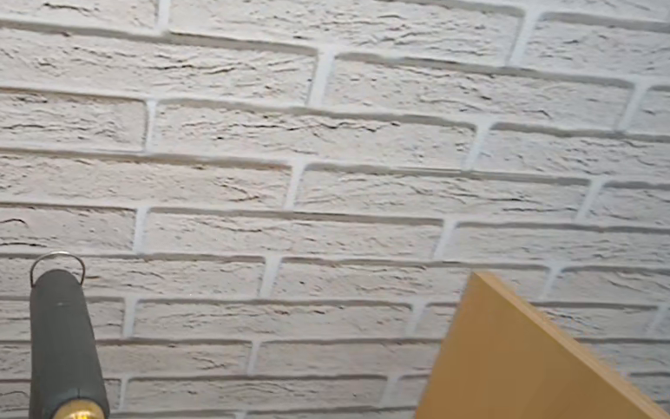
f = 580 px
### Of pixel (403, 152) and pixel (106, 68), is the latter farther from the camera? (Y/N)
N

### Of pixel (580, 281) and pixel (83, 344), is the latter farther from the camera? (Y/N)
N

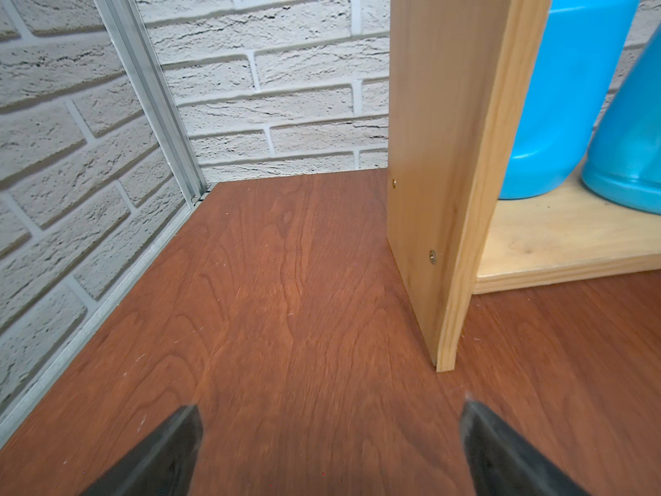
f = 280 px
### Of pixel (218, 74) and pixel (518, 341), is the latter farther from the camera? (Y/N)
N

### Of pixel (215, 244) and pixel (321, 109), is the latter farther from the camera? (Y/N)
Y

